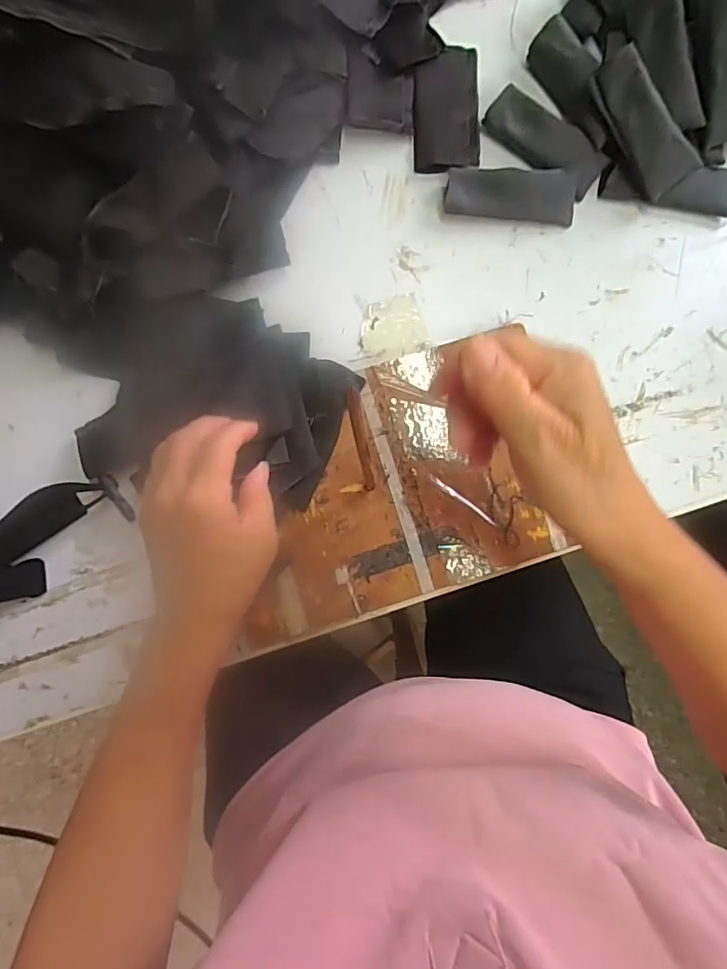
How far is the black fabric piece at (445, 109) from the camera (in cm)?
44.8
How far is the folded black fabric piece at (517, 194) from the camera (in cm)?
42.8
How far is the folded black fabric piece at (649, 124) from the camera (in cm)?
40.9
